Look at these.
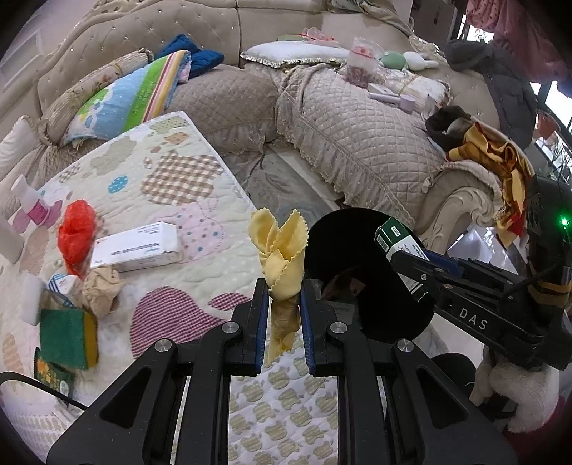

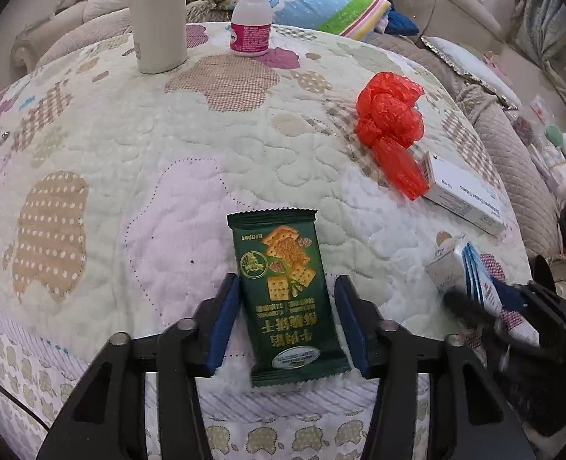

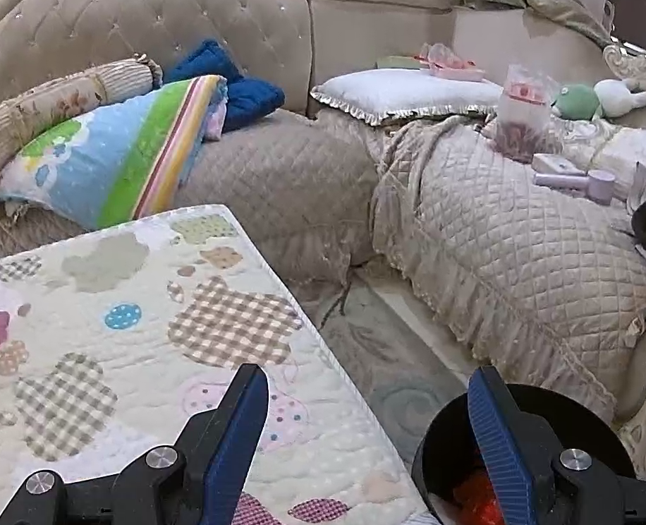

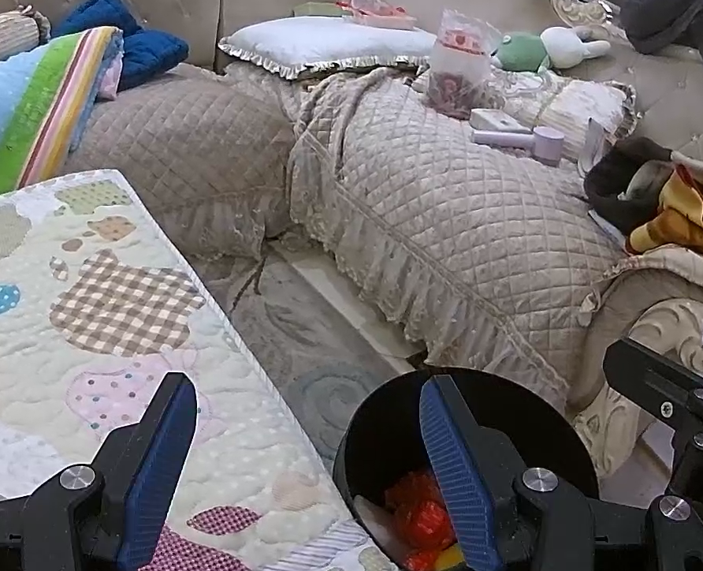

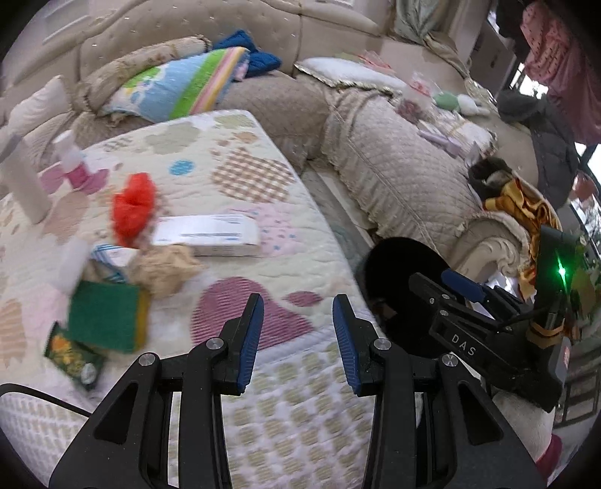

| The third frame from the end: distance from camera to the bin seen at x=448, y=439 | 362mm |
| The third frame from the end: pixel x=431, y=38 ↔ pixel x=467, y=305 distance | 1415mm |
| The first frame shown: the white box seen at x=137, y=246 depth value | 207mm |
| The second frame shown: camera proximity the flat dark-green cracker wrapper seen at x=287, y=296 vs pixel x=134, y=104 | the flat dark-green cracker wrapper seen at x=287, y=296 |
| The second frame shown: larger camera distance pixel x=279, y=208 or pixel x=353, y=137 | pixel x=353, y=137 |
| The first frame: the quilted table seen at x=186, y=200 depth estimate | 271mm |
